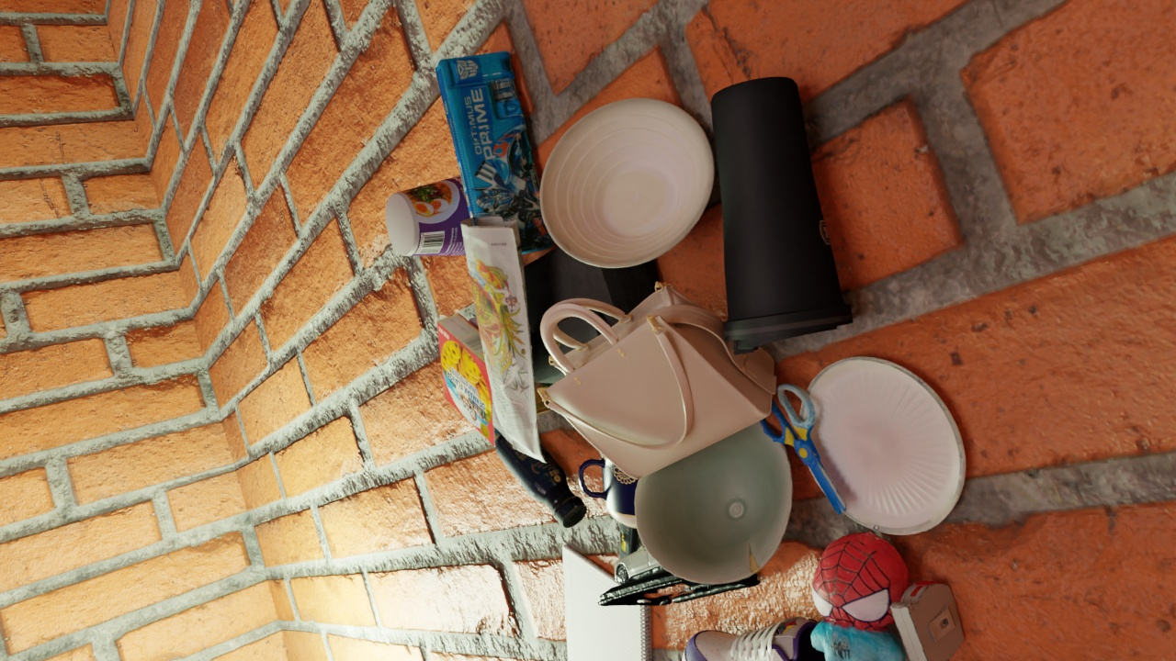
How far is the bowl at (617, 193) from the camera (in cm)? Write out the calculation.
Edge pixels: (541, 180), (714, 180)
Actual size across the line of sight ≈ 17.2 cm
Size in pixels = 714 − 541 = 173 px
Focal length ≈ 840 px
Distance from the camera = focal length × actual size / size in pixels = 840 × 17.2 / 173 = 83.5 cm
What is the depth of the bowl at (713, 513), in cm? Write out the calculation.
Edge pixels: (644, 546), (792, 475)
Actual size across the line of sight ≈ 16.3 cm
Size in pixels = √((792 − 644)² + (546 − 475)²) = 164 px
Distance from the camera = focal length × actual size / size in pixels = 840 × 16.3 / 164 = 83.5 cm
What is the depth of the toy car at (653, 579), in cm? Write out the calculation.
Edge pixels: (615, 576), (758, 576)
Actual size across the line of sight ≈ 15.9 cm
Size in pixels = 758 − 615 = 143 px
Distance from the camera = focal length × actual size / size in pixels = 840 × 15.9 / 143 = 93.4 cm
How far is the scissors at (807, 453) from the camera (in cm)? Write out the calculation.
Edge pixels: (797, 386), (837, 513)
Actual size across the line of sight ≈ 12.1 cm
Size in pixels = √((837 − 797)² + (513 − 386)²) = 133 px
Distance from the camera = focal length × actual size / size in pixels = 840 × 12.1 / 133 = 76.4 cm
